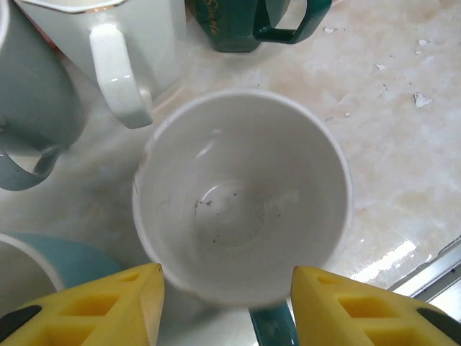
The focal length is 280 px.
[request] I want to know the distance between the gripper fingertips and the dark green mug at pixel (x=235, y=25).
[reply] 17.0 cm.
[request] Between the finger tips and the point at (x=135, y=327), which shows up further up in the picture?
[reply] The finger tips.
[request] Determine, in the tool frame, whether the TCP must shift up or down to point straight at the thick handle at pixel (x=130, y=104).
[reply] Up.
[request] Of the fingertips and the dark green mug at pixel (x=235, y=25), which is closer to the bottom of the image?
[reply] The fingertips.
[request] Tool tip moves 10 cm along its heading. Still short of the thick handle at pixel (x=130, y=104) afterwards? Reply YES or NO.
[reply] NO.
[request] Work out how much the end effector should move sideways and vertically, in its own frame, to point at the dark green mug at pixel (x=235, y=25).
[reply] Right: 0.5 cm and up: 7.9 cm.
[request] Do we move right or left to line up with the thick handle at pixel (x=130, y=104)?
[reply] Left.
